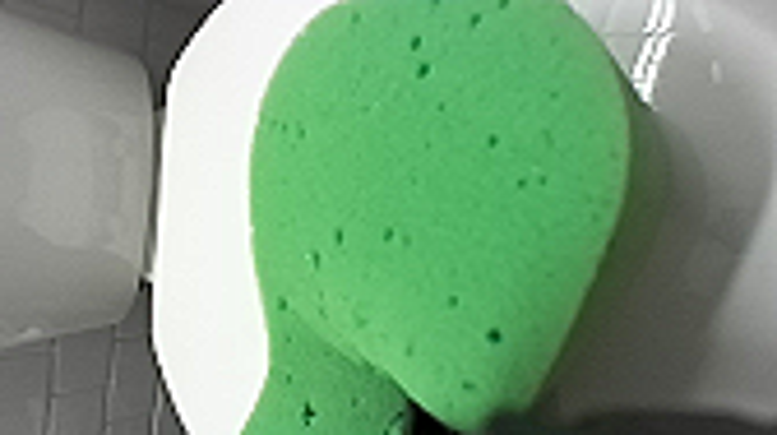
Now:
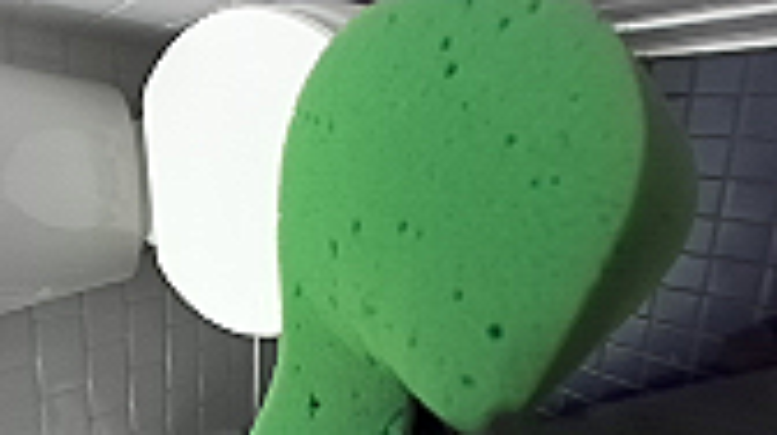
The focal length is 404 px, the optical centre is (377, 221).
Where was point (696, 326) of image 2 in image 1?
out of view
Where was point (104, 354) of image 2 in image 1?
[75, 401]
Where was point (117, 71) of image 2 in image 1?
[146, 39]
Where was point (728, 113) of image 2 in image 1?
out of view
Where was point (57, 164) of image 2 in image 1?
[29, 161]
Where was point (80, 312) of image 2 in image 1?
[53, 346]
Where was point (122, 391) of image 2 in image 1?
out of view
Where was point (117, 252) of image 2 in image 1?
[103, 293]
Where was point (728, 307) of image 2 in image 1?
out of view
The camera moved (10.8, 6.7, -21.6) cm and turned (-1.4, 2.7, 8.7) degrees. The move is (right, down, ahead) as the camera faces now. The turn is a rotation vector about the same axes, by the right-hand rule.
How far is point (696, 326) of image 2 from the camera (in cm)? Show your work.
In image 1: out of view, so can't triangulate
Depth ≈ 52.6 cm
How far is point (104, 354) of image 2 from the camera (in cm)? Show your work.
In image 1: (75, 401)
Lens distortion: small
Corrected for the turn = (75, 401) rotated by (1.4, -2.7, -8.7) degrees = (79, 441)
Disparity in y = 441 - 354 = 87 px
Pixels from centre = 441 - 221 = 220 px
Depth = (focal length · move down - pixels from centre · move ahead) / disparity = (404 · 6.7 - 220 · (-21.6)) / 87 = (2706.8 - (-4752)) / 87 = 7458.8 / 87 = 85.7 cm
